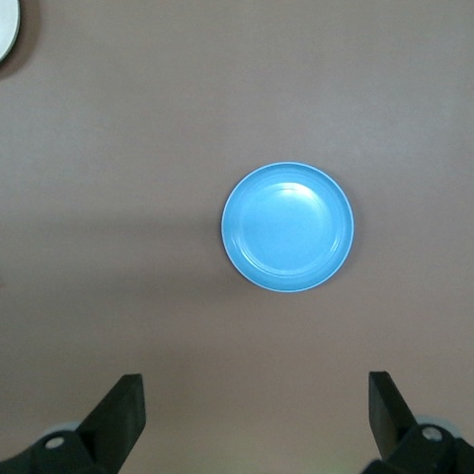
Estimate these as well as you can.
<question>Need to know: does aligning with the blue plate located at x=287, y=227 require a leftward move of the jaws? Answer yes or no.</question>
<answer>no</answer>
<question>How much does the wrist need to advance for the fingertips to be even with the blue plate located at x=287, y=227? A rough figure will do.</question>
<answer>Roughly 0.43 meters ahead of the tips.</answer>
